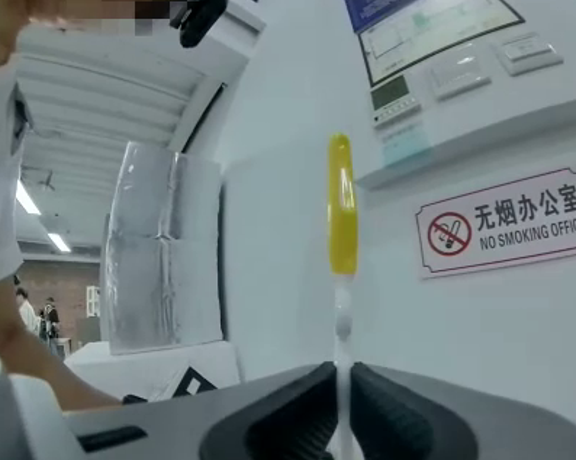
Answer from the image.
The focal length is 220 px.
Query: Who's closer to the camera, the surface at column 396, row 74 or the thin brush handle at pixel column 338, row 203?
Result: The closer one is the thin brush handle at pixel column 338, row 203.
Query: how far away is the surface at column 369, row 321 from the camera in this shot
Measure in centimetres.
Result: Roughly 33.9 centimetres.
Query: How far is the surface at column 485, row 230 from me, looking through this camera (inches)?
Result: That's 8.7 inches.
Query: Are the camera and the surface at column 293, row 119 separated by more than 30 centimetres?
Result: yes
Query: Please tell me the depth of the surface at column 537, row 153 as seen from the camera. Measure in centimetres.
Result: The camera is 17.0 centimetres from the surface at column 537, row 153.
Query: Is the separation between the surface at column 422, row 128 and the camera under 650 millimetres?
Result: yes
